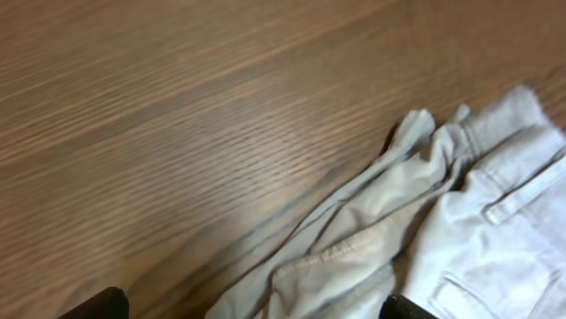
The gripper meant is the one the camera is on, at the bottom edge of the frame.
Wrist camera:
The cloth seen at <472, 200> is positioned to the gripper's right.
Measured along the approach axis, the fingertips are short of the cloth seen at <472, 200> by 12.6cm.
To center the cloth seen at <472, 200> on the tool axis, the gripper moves 14.1cm right and 3.5cm down.
